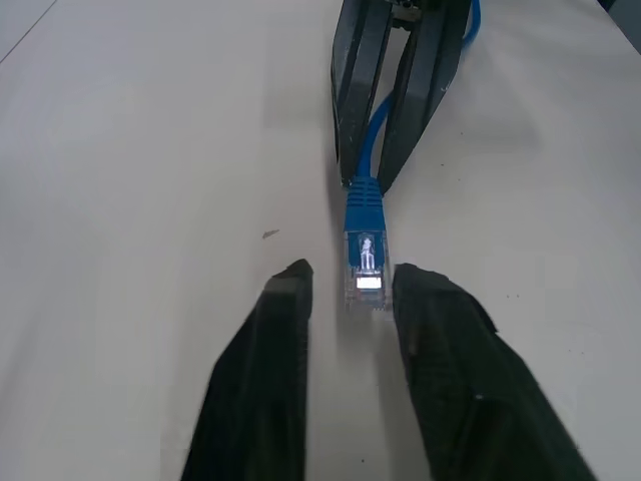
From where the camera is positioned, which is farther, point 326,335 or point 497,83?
point 497,83

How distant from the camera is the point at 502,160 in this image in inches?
6.03

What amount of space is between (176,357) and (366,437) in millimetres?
64

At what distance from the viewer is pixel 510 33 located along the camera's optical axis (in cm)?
20.1

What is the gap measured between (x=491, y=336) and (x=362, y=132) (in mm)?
75

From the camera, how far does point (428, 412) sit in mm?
73

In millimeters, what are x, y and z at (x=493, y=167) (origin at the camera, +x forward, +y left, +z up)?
(152, -66, 29)

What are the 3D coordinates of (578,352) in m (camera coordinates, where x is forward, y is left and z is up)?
(0.111, -0.073, -0.031)

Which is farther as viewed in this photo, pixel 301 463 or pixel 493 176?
pixel 493 176

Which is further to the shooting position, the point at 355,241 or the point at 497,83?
the point at 497,83

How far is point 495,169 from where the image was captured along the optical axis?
0.15 metres

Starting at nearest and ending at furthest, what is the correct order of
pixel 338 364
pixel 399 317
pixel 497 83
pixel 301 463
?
pixel 301 463
pixel 399 317
pixel 338 364
pixel 497 83

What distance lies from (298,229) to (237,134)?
68 millimetres

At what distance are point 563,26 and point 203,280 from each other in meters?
0.21

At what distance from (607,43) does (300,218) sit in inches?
6.80

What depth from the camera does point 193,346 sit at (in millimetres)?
129

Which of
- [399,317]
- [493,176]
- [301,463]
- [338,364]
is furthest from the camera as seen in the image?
[493,176]

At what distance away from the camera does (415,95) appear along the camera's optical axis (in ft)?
0.36

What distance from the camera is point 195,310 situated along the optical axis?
0.447ft

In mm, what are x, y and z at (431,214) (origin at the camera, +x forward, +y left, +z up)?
(142, -39, 10)

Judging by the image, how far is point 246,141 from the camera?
0.18 meters

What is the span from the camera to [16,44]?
0.953 feet

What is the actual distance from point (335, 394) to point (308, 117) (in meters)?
0.13
